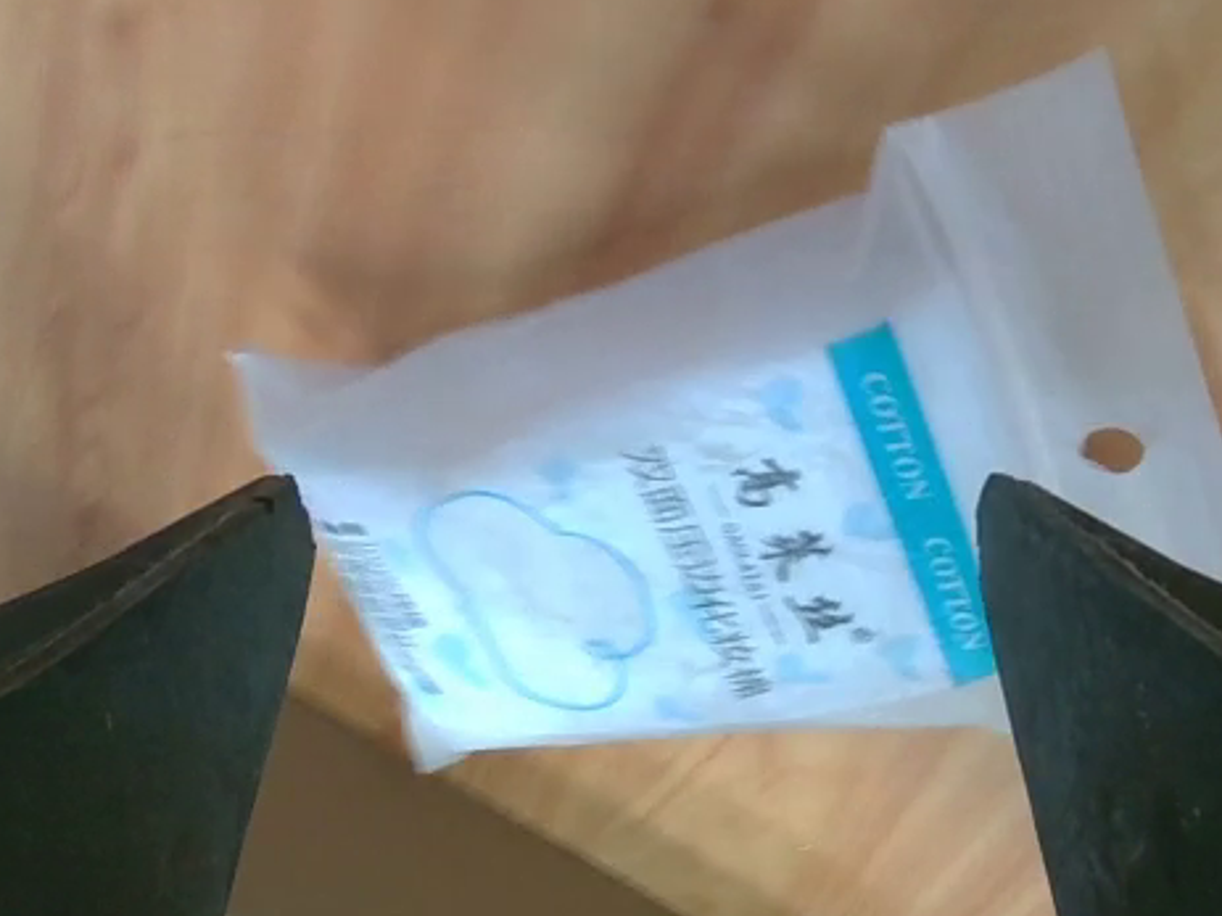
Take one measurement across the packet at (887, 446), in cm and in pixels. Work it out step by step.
Real span ~ 15.3 cm
Endpoints: (369, 628), (1191, 341)
Span in pixels = sqrt((1191 - 369)**2 + (628 - 341)**2) = 871 px
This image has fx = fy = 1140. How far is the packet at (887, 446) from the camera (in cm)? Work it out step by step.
Depth = focal length * real span / span in pixels = 1140 * 15.3 / 871 = 20.0 cm
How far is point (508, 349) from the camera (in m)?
0.198
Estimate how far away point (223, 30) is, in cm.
21.6
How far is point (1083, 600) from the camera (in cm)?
11.2
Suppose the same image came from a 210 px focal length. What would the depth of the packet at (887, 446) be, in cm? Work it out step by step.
Depth = focal length * real span / span in pixels = 210 * 15.3 / 871 = 3.7 cm
